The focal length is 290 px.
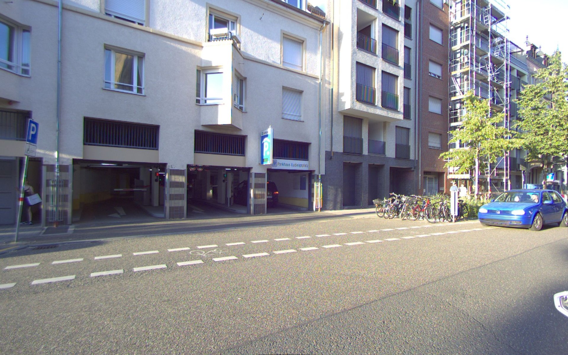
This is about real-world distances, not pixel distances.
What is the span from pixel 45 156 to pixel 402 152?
20435mm

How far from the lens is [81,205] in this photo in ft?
51.4

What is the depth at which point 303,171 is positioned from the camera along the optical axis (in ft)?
58.3

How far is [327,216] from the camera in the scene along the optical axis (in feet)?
45.6

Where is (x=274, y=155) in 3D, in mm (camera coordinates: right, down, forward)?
(-628, -1227, 15287)

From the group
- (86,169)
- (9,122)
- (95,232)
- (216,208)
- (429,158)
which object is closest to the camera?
(95,232)

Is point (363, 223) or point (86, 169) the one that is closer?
point (363, 223)

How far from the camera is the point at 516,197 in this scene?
1174 centimetres

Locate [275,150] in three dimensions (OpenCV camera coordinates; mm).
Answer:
(-621, -1631, 16801)

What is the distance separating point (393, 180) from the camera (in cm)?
2272

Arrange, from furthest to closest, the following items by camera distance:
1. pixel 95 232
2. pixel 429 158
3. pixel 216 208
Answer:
pixel 429 158 > pixel 216 208 > pixel 95 232

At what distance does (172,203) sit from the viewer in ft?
40.3

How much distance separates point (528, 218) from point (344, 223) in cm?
609

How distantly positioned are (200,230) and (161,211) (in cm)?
358

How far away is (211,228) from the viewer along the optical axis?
33.2 ft

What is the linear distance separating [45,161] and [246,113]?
8000 mm

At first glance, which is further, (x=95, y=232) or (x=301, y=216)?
(x=301, y=216)

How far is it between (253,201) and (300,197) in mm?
4366

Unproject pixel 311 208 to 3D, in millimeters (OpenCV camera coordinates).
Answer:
(1441, 1554, 16618)

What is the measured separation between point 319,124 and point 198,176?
34.3ft

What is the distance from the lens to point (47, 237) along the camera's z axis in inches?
319

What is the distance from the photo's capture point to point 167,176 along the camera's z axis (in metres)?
12.2

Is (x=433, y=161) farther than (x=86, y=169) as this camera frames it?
Yes
